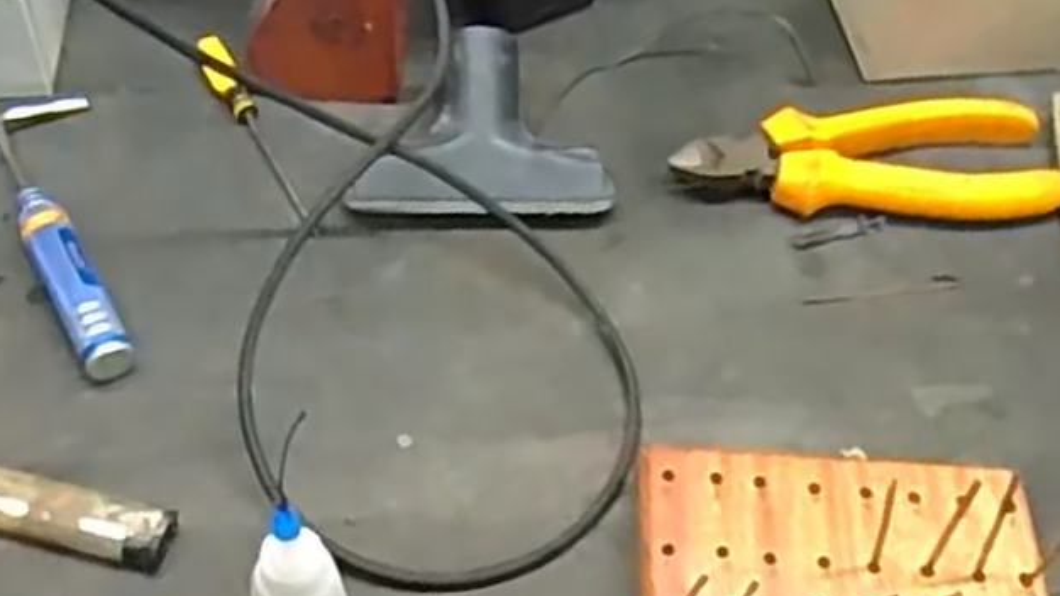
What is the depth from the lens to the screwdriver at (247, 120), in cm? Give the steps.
Edge pixels: (209, 33), (296, 219)
Physical span parallel to the image plane ≈ 8.5 cm
Apparent span = sqrt((296 - 209)^2 + (219 - 33)^2) = 205 px
Focal length ≈ 1230 px
Distance from the camera = focal length * physical span / apparent span = 1230 * 8.5 / 205 = 51.0 cm
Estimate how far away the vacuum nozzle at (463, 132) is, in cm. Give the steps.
Edge pixels: (345, 197), (615, 197)
Physical span parallel to the image plane ≈ 10.8 cm
Apparent span = 615 - 345 = 270 px
Distance from the camera = focal length * physical span / apparent span = 1230 * 10.8 / 270 = 49.2 cm
